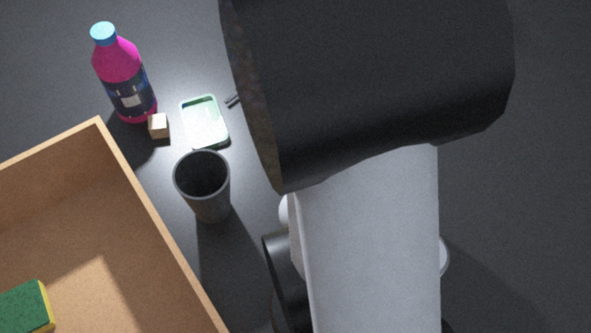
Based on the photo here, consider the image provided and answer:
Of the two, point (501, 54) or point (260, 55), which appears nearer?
point (260, 55)

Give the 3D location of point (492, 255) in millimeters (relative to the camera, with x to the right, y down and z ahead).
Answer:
(260, 118, 676)

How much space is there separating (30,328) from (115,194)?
0.650 ft

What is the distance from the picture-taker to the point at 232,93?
807 millimetres

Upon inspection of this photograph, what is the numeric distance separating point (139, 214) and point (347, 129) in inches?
21.50

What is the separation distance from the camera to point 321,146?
0.22m

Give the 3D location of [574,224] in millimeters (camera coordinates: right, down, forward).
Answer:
(380, 79, 697)

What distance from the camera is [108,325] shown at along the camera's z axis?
630mm

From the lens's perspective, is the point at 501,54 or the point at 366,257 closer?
the point at 501,54

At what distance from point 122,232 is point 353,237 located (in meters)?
0.51

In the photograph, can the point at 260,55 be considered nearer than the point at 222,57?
Yes

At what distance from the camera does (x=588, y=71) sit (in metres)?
0.83

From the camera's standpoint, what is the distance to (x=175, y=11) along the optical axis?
2.935 ft

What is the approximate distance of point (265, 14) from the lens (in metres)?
0.21

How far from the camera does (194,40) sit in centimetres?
86.2

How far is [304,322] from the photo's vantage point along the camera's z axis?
17.59 inches

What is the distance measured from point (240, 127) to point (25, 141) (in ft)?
1.05
